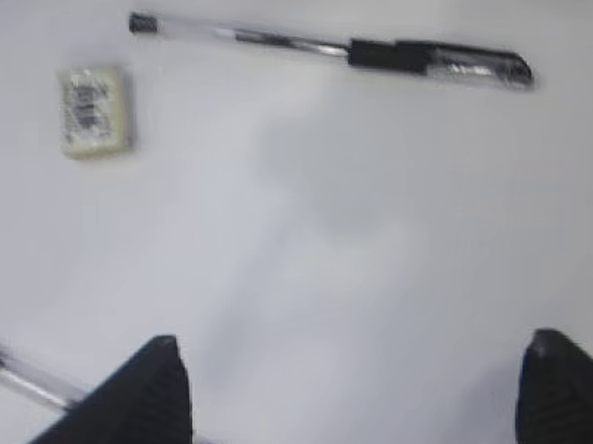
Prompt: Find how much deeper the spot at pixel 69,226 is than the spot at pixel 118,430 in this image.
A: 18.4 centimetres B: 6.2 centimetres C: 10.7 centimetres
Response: A

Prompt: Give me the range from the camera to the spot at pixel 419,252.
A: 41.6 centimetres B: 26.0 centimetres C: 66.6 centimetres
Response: B

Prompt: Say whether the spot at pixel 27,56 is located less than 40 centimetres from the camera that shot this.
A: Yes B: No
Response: A

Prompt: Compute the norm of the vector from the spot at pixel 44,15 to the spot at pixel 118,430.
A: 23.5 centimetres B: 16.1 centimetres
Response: A

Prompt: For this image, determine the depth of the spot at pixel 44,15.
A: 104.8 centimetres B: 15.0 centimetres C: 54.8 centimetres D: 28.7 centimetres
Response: D

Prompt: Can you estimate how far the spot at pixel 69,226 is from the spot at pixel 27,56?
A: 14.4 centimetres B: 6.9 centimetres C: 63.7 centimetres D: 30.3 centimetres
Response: B

